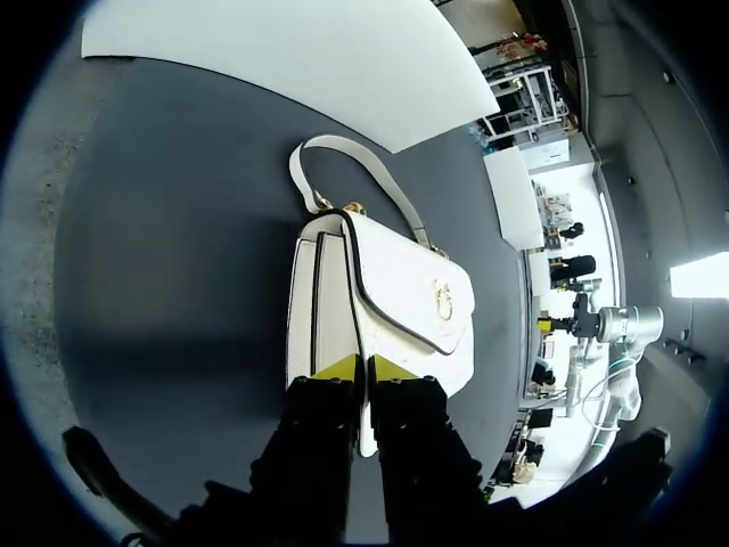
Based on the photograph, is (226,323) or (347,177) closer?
(226,323)

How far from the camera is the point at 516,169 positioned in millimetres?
654

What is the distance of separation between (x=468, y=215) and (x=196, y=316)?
50.4cm

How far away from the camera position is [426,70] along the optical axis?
14.5 centimetres

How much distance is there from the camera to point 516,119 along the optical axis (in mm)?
2866

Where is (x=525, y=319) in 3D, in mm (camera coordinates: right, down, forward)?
(849, 252, 1044)

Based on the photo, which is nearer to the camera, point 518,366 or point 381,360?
point 381,360

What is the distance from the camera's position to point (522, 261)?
1154 millimetres

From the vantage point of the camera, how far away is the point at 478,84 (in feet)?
0.503

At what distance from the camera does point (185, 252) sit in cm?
11.5

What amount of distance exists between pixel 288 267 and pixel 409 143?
198 millimetres

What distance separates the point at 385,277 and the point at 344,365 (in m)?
0.055

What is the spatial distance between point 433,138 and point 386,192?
25.9cm

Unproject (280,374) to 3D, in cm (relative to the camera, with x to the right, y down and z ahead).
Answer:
(-5.8, 7.1, 14.9)

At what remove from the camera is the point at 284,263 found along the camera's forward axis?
0.165 meters

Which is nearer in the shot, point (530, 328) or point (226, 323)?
point (226, 323)

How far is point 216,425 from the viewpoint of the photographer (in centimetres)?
10.9
